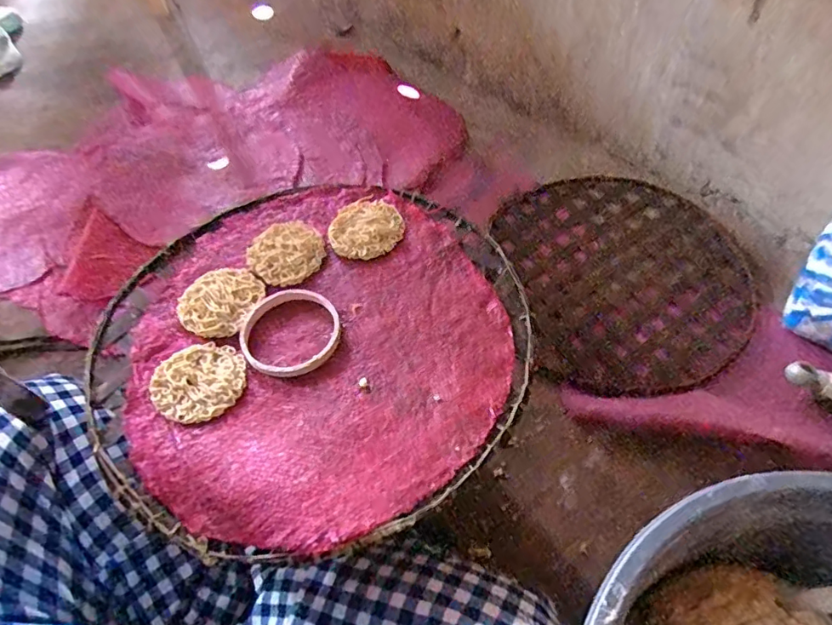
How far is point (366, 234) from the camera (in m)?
0.534
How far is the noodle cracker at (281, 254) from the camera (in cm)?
52.5
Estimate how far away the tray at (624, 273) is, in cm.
75.7
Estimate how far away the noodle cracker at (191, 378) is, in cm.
44.5
